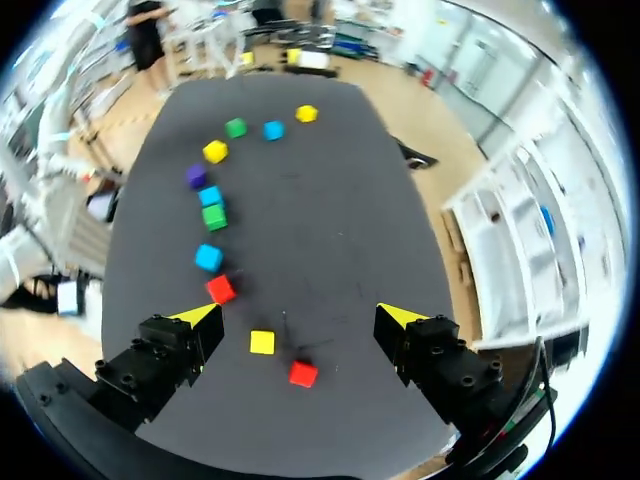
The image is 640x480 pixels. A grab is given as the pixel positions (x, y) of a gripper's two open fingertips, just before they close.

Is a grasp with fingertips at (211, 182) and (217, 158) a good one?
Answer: No

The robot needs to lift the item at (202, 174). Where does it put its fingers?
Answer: [[185, 185], [210, 173]]

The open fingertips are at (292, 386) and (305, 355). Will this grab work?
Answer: Yes

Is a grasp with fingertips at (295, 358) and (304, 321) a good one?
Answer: No

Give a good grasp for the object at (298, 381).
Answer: [[283, 366], [318, 375]]

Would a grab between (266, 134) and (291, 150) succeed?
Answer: No

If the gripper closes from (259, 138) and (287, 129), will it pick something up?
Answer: Yes

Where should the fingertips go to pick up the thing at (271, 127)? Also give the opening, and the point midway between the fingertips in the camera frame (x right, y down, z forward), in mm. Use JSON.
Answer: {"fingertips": [[260, 133], [287, 134]], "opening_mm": 62, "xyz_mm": [-74, -224, 436]}

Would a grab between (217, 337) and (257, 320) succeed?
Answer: No

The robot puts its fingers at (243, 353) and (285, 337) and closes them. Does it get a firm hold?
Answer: Yes

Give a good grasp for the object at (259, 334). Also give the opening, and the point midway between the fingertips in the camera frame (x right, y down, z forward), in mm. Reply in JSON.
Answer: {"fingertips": [[244, 339], [280, 342]], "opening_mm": 51, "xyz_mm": [-62, 153, 267]}

